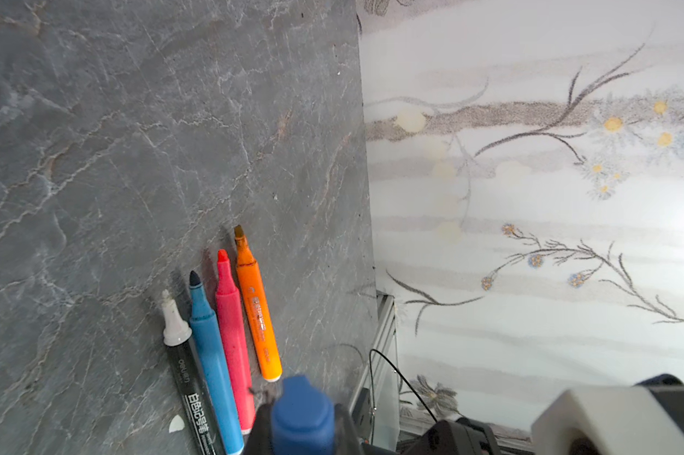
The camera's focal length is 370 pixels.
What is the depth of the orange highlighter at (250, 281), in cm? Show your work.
Physical span: about 11.8 cm
Endpoints: (237, 226), (274, 381)
Apparent span = sqrt((274 - 237)^2 + (381 - 226)^2) = 159 px
Depth = focal length * physical span / apparent span = 370 * 11.8 / 159 = 27.5 cm
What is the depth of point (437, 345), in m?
0.712
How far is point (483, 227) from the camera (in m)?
0.605
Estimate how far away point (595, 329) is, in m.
0.587
